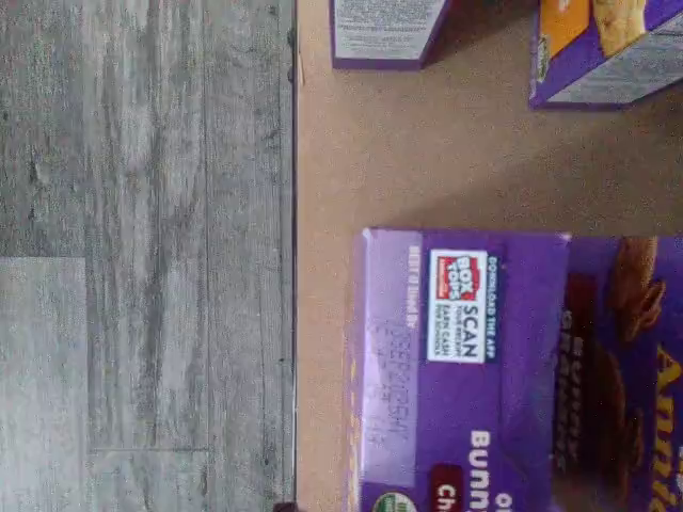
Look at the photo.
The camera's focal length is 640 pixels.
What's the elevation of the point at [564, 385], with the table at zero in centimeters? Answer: 5.9
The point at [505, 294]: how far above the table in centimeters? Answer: 20.4
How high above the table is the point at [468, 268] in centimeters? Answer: 20.4
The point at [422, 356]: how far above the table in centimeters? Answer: 20.5
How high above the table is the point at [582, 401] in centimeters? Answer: 8.1
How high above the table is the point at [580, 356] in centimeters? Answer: 7.5
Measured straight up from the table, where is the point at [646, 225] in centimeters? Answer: 0.0
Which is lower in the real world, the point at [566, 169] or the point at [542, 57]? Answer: point at [566, 169]
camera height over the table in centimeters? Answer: 34.5
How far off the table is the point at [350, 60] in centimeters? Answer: 1.8
